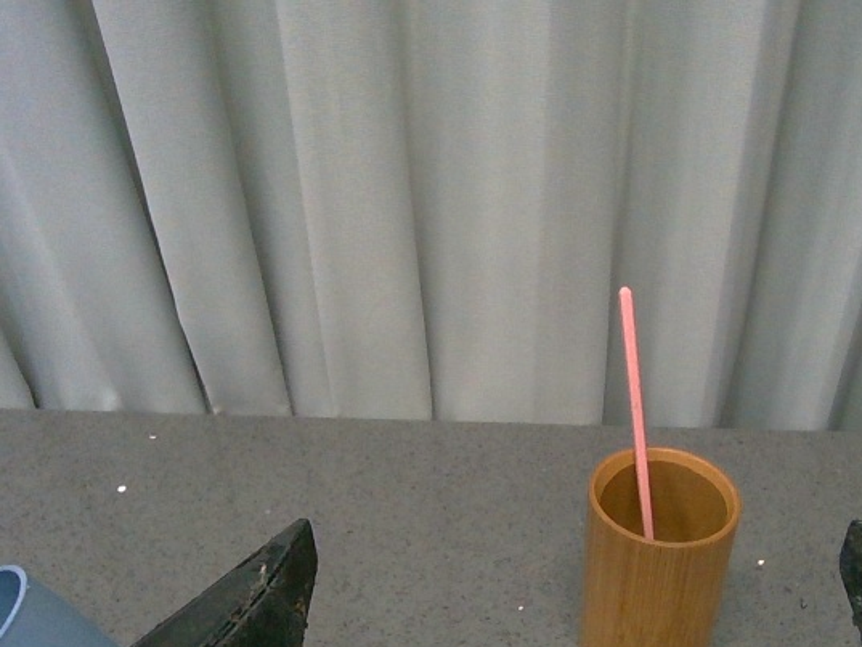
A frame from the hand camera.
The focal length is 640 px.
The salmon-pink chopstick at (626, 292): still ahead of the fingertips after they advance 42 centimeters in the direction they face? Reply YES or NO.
NO
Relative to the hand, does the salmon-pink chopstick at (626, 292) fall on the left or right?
Right.
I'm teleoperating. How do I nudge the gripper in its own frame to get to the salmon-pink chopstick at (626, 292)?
Right by 5.4 centimeters, down by 6.2 centimeters, forward by 26.6 centimeters.
